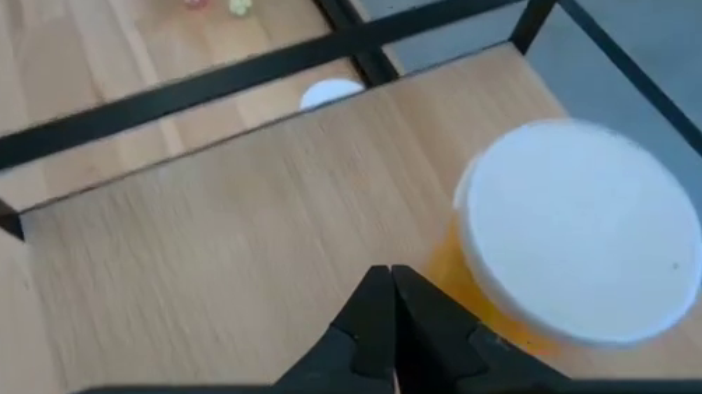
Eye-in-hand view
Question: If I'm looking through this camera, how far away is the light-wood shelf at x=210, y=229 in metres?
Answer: The light-wood shelf at x=210, y=229 lies at roughly 0.146 m from the camera.

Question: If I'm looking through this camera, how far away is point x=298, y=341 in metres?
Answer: Point x=298, y=341 lies at roughly 0.132 m from the camera.

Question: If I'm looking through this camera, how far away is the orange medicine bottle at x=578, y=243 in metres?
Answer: The orange medicine bottle at x=578, y=243 lies at roughly 0.086 m from the camera.

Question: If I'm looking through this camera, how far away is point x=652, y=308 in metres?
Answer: Point x=652, y=308 lies at roughly 0.081 m from the camera.

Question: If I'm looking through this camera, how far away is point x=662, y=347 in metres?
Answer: Point x=662, y=347 lies at roughly 0.139 m from the camera.

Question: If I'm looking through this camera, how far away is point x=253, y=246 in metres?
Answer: Point x=253, y=246 lies at roughly 0.145 m from the camera.

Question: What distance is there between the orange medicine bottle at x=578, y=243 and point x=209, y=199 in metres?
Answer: As the crow flies, the orange medicine bottle at x=578, y=243 to point x=209, y=199 is 0.112 m.

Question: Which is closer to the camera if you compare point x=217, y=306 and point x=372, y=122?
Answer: Between point x=217, y=306 and point x=372, y=122, the one closer to the camera is point x=217, y=306.

